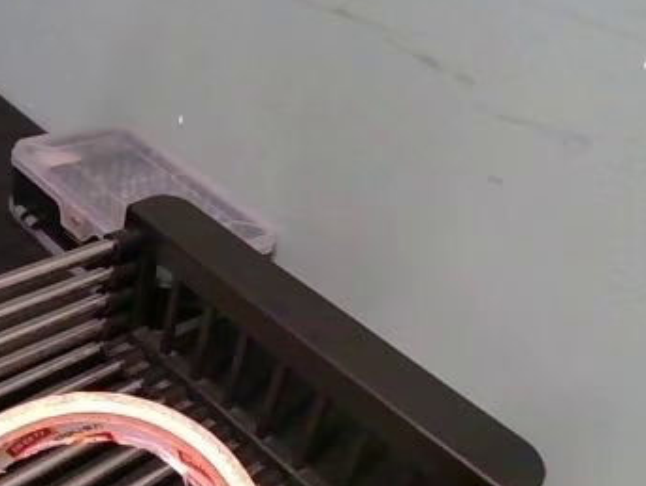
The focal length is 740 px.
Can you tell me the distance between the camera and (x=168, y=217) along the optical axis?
0.350 m

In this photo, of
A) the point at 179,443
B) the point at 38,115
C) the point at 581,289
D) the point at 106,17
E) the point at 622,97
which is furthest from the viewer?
the point at 38,115

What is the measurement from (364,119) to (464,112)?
0.056 metres

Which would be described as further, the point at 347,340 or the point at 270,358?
the point at 270,358

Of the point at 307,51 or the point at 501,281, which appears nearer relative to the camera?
the point at 501,281

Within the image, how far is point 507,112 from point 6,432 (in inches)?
9.70

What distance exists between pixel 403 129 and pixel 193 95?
0.157m

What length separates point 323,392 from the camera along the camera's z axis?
300 millimetres

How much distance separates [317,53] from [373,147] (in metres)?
0.058

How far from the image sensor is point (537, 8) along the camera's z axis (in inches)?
12.41

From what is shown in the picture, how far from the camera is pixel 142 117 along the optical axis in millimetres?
503

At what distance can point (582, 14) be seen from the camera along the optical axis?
0.304 meters

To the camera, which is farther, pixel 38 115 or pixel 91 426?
pixel 38 115

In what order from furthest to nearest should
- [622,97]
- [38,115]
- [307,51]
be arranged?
[38,115], [307,51], [622,97]

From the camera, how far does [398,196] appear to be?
381 mm

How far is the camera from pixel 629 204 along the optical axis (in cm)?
30.8

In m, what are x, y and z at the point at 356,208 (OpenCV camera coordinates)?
(0.017, -0.018, 0.401)

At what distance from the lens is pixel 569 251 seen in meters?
0.329

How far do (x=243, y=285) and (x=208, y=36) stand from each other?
0.191 metres

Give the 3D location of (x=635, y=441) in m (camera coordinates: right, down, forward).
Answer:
(0.133, 0.086, 0.328)

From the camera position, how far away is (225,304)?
1.057 ft

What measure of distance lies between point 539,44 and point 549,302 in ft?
0.359

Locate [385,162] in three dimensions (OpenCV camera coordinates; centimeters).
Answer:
(3.0, -3.9, 38.2)
